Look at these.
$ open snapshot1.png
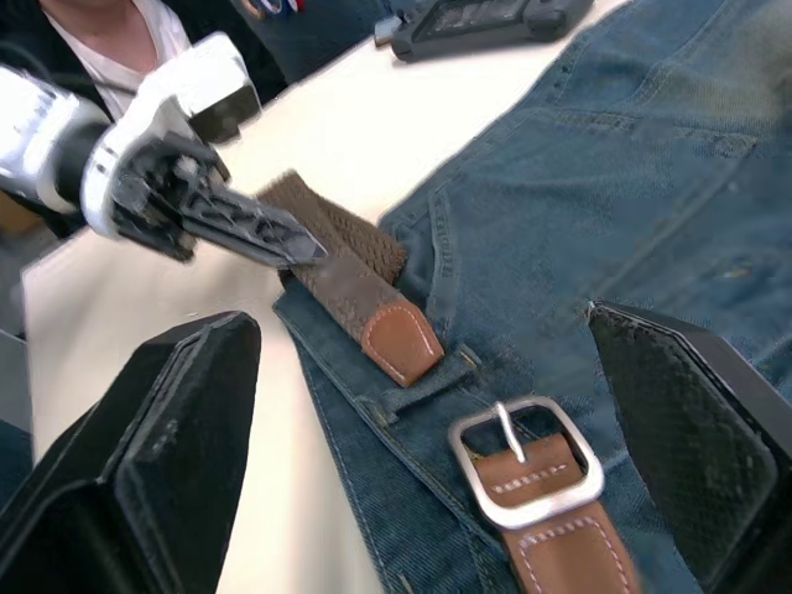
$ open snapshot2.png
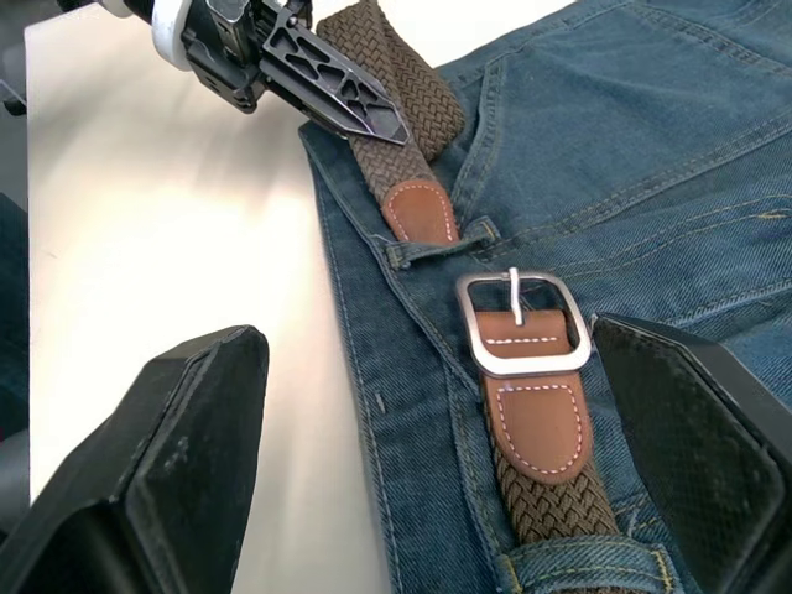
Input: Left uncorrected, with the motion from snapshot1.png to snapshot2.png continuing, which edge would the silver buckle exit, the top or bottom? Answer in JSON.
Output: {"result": "top"}
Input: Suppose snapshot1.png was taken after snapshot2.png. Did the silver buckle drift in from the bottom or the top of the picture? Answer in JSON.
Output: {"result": "the top"}
